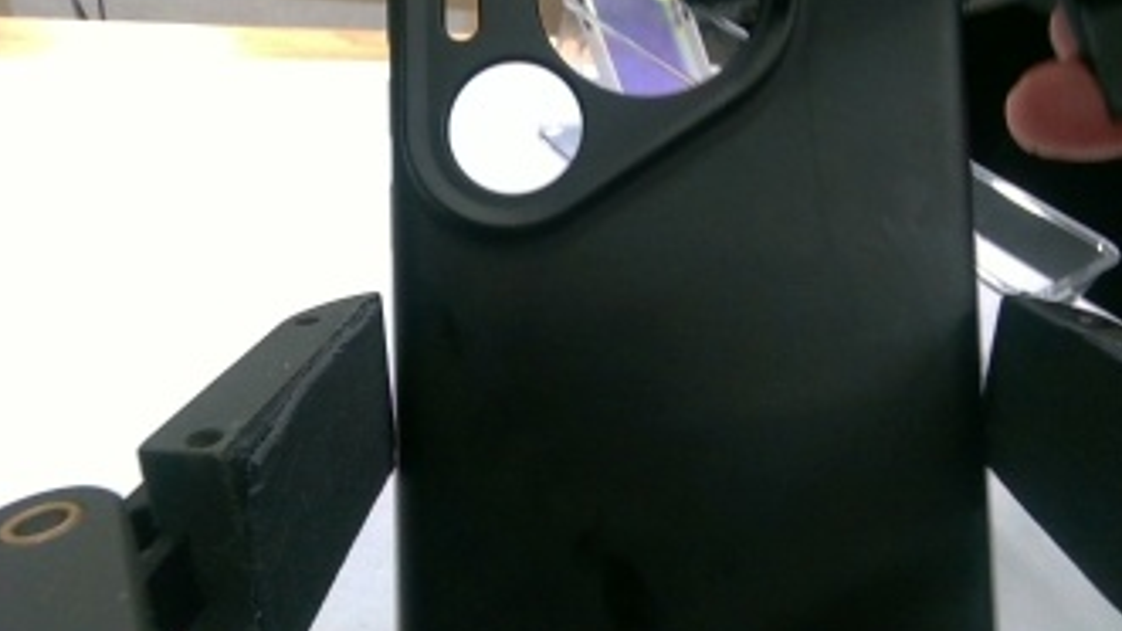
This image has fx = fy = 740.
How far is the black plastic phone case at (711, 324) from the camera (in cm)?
9.0
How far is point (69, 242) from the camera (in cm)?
24.1
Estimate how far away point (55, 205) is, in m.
0.25
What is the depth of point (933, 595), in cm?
8.3
